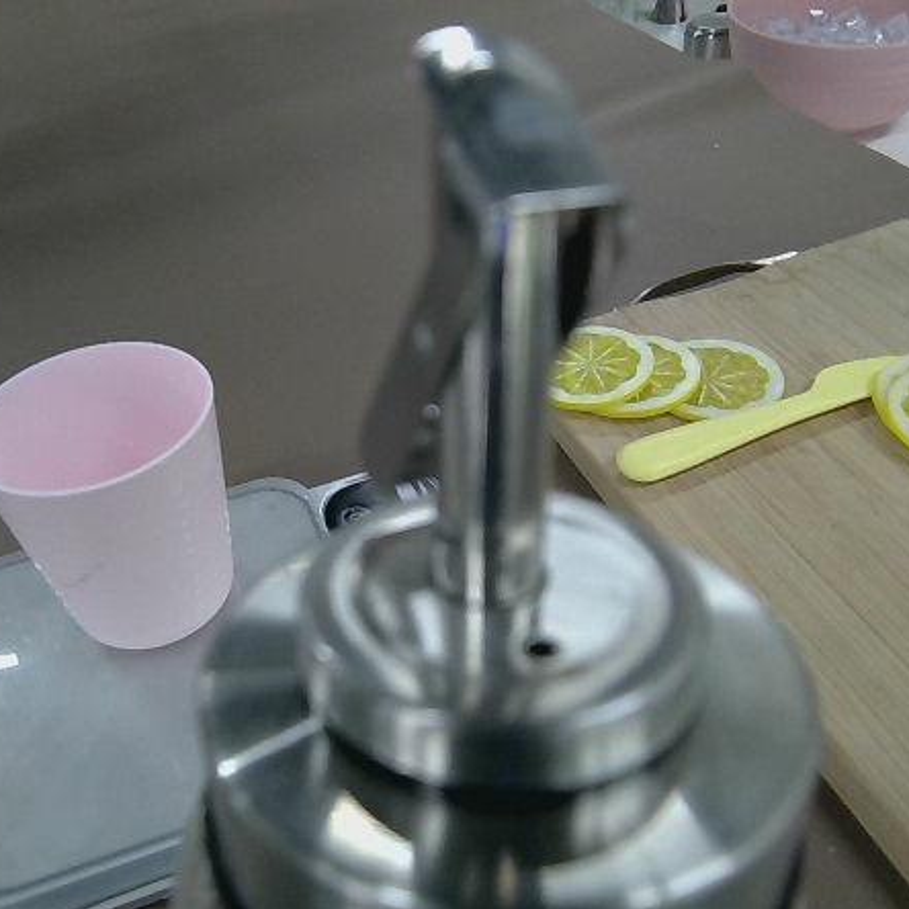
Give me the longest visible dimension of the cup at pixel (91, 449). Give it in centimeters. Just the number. 10.0
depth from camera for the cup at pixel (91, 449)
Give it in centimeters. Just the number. 33.0
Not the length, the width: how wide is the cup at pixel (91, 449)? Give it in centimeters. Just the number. 6.8
